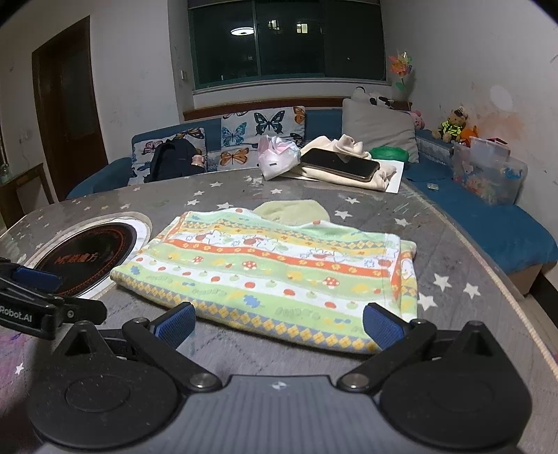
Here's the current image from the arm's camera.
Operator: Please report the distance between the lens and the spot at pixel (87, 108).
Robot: ~1800 mm
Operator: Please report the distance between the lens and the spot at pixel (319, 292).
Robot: ~216 mm
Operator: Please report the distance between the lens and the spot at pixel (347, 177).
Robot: ~477 mm
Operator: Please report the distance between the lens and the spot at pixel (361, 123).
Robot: ~1668 mm
